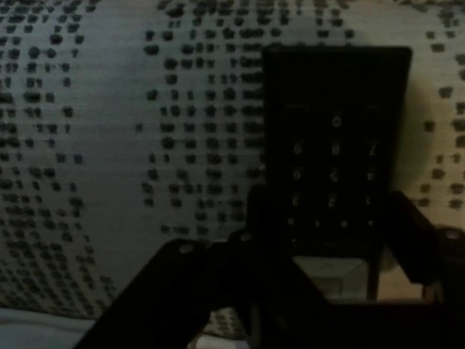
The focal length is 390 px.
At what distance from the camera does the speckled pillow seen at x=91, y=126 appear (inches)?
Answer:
6.7 in.
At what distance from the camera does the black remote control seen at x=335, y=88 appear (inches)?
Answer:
5.1 in.
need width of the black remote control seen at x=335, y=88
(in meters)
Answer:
0.046 m.
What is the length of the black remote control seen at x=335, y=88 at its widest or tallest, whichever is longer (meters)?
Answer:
0.079 m.
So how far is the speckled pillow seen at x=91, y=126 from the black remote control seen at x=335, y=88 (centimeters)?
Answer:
10.7 cm.
